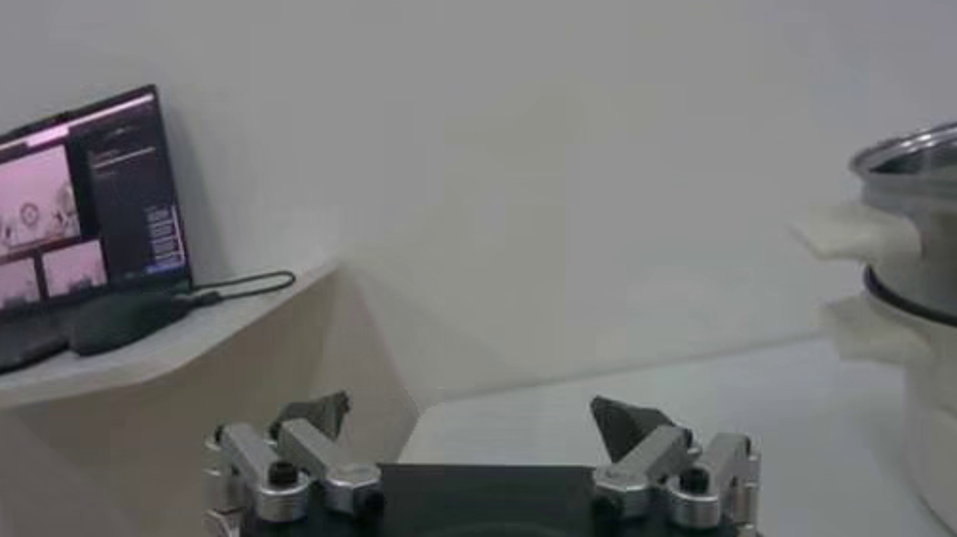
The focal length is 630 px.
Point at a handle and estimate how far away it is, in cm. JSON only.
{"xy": [855, 232], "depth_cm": 32.4}
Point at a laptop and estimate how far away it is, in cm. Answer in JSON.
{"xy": [67, 217], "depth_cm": 79.8}
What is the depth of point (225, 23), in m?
0.743
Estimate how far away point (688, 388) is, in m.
0.620
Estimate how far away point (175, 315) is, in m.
0.566
